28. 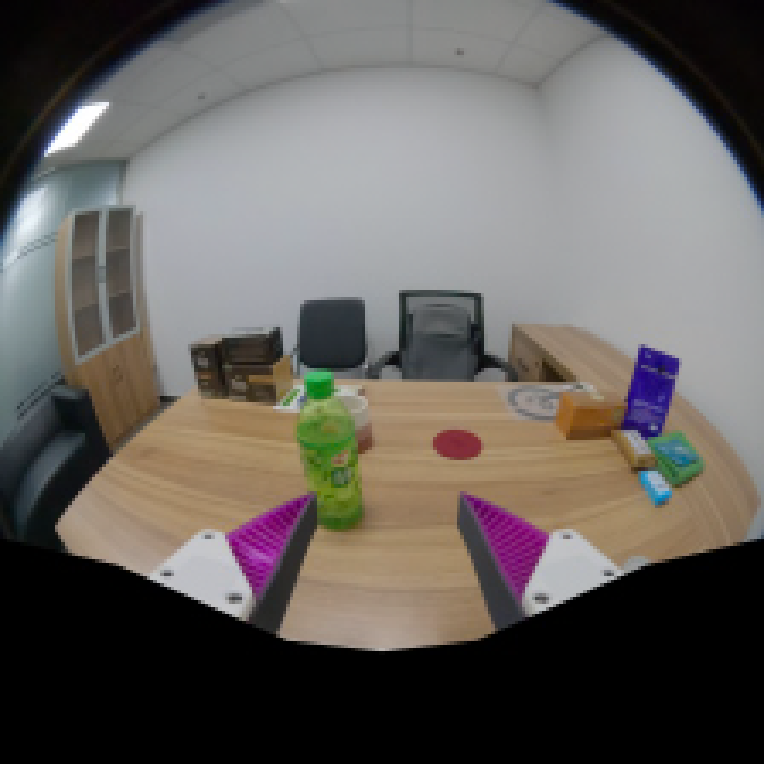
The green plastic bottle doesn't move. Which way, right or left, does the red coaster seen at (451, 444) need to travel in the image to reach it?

left

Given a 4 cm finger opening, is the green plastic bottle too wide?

yes

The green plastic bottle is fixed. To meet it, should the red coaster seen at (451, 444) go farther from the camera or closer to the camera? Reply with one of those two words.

closer

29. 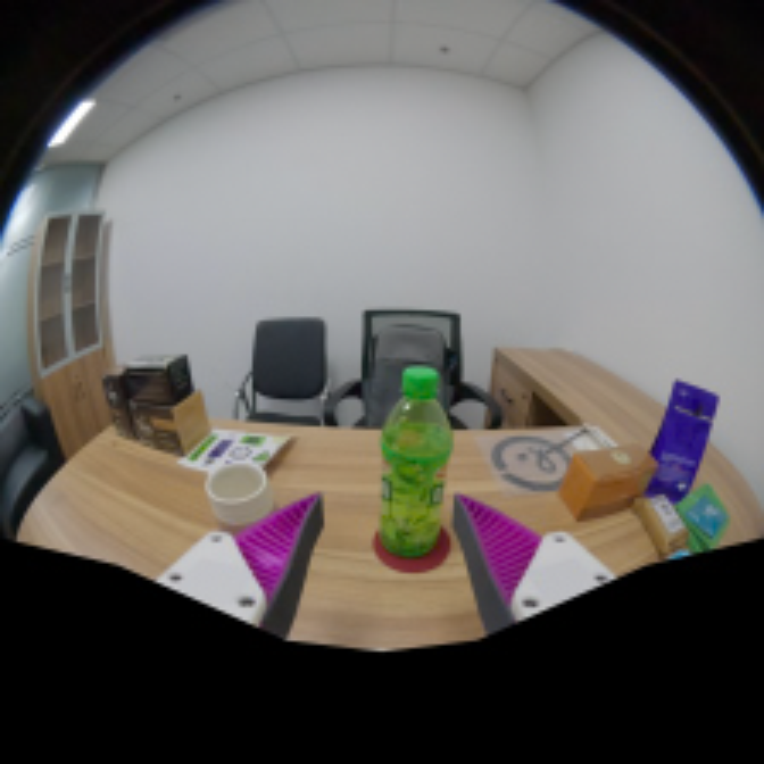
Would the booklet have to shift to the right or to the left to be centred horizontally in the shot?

right

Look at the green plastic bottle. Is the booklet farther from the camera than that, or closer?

farther

